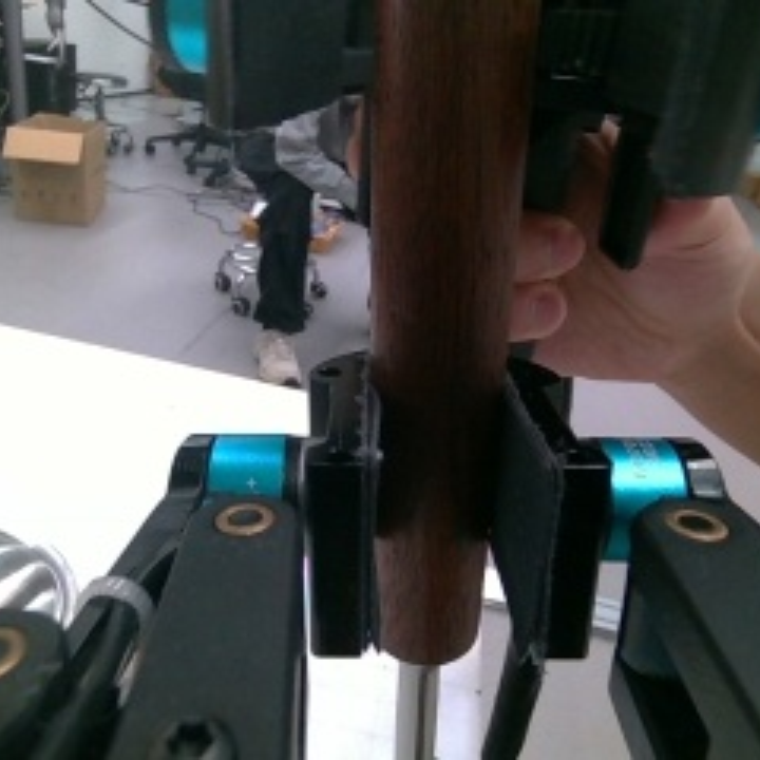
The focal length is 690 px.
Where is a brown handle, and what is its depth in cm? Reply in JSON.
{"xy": [448, 106], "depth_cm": 6.9}
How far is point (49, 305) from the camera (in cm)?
220.1
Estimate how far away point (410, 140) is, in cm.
7.1
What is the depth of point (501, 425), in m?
0.090
